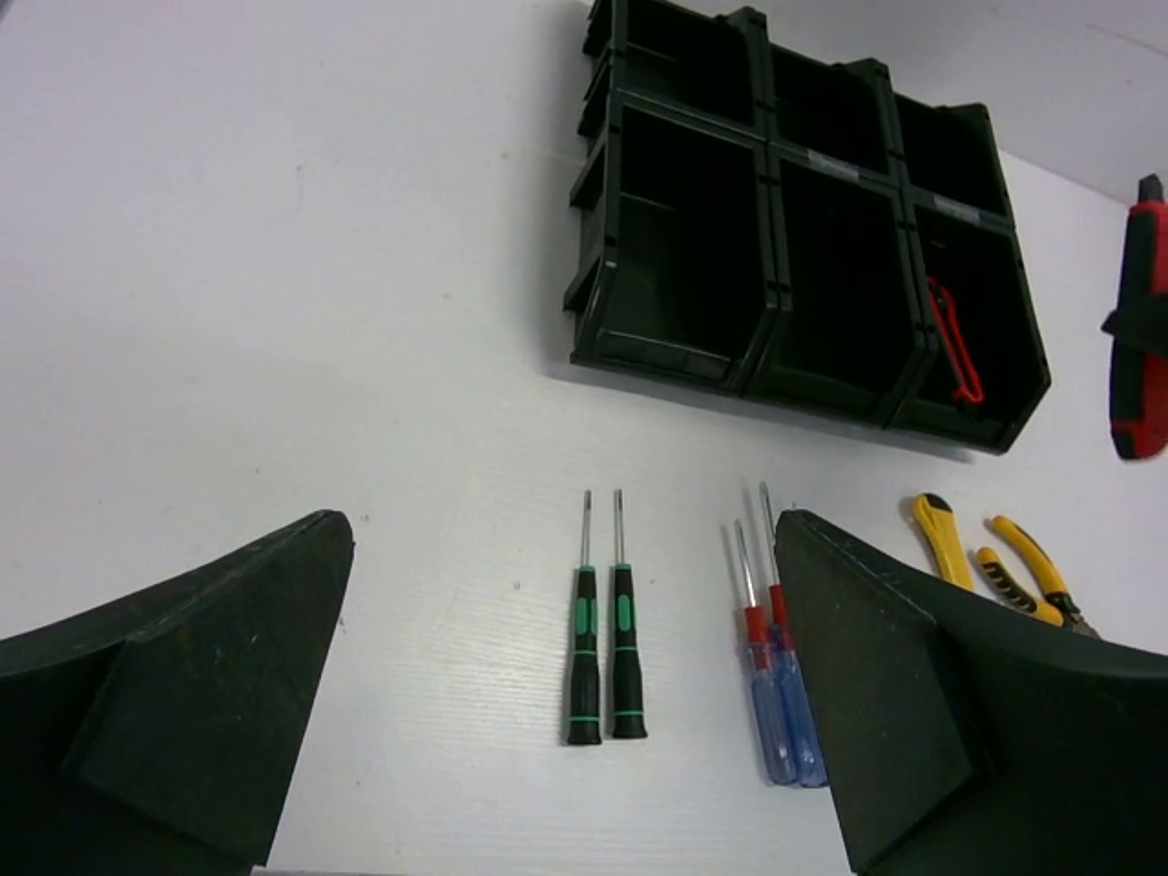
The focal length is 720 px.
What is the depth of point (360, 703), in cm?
35.2
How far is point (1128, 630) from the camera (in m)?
0.568
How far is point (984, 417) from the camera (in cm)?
53.2
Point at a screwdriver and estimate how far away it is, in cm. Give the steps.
Location: (586, 667)
Endpoints: (584, 497), (584, 743)
Span in pixels = 743 - 497 = 246 px
Actual span ≈ 14.0 cm
Depth = focal length * actual span / span in pixels = 720 * 14.0 / 246 = 41.0 cm
